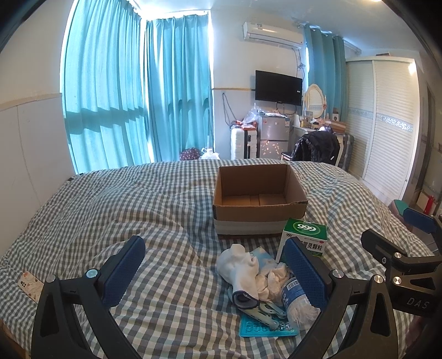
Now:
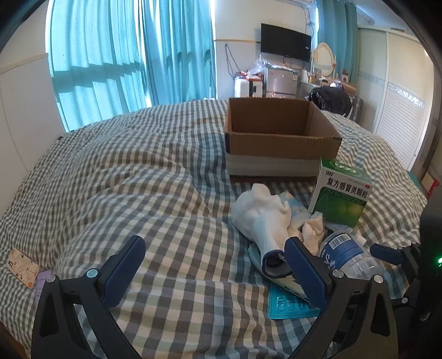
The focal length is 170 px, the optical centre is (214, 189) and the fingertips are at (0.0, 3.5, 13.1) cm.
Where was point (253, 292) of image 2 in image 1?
[228, 317]
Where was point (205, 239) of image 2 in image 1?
[196, 282]
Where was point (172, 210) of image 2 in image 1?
[173, 262]
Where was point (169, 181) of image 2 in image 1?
[171, 239]
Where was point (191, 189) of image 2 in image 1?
[187, 246]
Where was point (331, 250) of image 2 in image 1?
[287, 291]
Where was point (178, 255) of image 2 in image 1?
[178, 291]
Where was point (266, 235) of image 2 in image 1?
[236, 281]
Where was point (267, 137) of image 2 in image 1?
[244, 209]
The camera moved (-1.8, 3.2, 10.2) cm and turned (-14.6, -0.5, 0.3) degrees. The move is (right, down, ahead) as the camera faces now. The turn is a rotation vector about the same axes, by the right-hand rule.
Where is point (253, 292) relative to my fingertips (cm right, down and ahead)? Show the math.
Same point in image 1: (228, 317)
Lens distortion: too large to triangulate
Depth ≈ 16.0 cm
Right of the camera ≈ 4.3 cm
Down from the camera ≈ 11.4 cm
From the fingertips = (right, down, depth) - fingertips = (4.3, 11.4, 16.0) - (0.0, 3.5, 13.1) = (4.3, 7.9, 2.9) cm
Between the fingers? no
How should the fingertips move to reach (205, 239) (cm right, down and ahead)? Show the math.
Same point in image 1: (196, 282)
Lens distortion: too large to triangulate
Depth ≈ 20.1 cm
Right of the camera ≈ -1.2 cm
Down from the camera ≈ 6.1 cm
From the fingertips = (right, down, depth) - fingertips = (-1.2, 6.1, 20.1) - (0.0, 3.5, 13.1) = (-1.2, 2.6, 7.0) cm
Between the fingers? no
